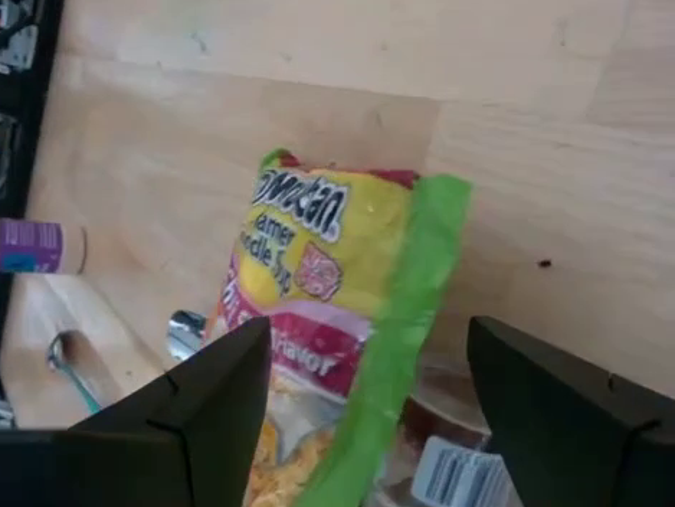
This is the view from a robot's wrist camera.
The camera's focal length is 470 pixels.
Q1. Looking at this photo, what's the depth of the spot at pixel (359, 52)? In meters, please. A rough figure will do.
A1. Roughly 0.20 m.

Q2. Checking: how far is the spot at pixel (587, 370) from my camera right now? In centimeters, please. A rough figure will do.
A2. Roughly 8 cm.

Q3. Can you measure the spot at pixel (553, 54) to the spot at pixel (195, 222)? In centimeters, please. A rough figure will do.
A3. Roughly 21 cm.

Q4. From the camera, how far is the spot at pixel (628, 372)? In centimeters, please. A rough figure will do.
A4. Roughly 13 cm.

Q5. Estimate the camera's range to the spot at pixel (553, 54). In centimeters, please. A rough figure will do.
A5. Roughly 15 cm.

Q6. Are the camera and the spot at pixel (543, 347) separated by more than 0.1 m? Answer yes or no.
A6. No.

